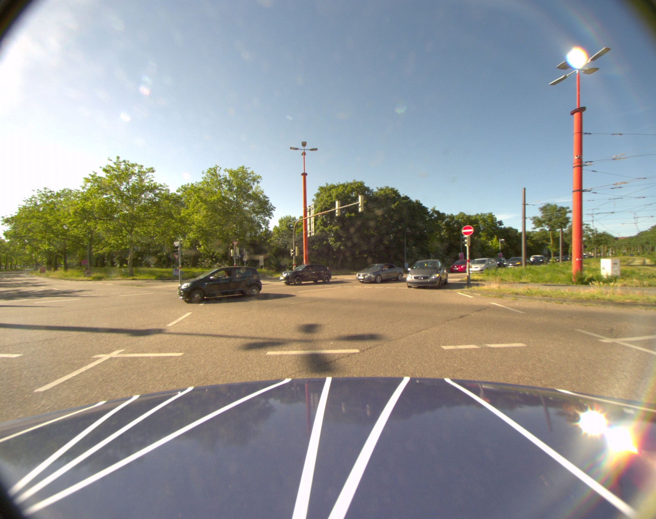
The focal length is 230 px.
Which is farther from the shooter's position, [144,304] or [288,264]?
[288,264]

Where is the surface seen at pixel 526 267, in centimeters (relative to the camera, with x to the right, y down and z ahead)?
(1930, 53, 2250)

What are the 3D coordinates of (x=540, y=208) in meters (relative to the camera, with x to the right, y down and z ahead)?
(28.68, -7.26, 31.30)

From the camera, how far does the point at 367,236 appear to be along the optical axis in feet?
109

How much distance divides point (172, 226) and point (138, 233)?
25.0ft

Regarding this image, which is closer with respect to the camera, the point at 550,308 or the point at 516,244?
the point at 550,308

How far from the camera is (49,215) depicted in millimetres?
34671

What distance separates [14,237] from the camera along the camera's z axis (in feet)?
175

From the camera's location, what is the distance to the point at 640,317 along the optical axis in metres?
6.01

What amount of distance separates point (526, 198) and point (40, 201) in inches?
3012

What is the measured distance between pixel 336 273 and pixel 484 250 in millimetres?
52857

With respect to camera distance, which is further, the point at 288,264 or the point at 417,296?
the point at 288,264

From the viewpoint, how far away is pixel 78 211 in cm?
2426

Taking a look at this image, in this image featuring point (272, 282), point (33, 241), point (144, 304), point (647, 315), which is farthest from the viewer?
point (33, 241)

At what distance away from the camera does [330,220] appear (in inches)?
1168

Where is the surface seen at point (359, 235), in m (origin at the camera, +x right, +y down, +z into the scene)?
(4.44, -3.85, 33.64)

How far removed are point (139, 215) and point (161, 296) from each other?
20482 millimetres

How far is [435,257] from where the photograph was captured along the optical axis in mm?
44508

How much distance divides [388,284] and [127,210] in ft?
96.1

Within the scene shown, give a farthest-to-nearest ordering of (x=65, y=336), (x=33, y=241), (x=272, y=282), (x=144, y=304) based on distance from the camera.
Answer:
1. (x=33, y=241)
2. (x=272, y=282)
3. (x=144, y=304)
4. (x=65, y=336)

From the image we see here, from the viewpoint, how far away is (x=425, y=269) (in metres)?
13.4

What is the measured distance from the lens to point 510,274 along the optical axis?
16700 millimetres

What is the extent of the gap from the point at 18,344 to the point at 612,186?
2343 cm
